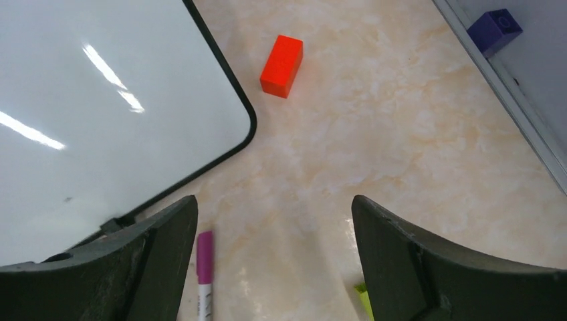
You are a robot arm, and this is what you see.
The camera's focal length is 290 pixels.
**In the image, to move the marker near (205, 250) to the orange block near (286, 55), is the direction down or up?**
up

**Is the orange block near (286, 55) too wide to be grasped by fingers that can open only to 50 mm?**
no

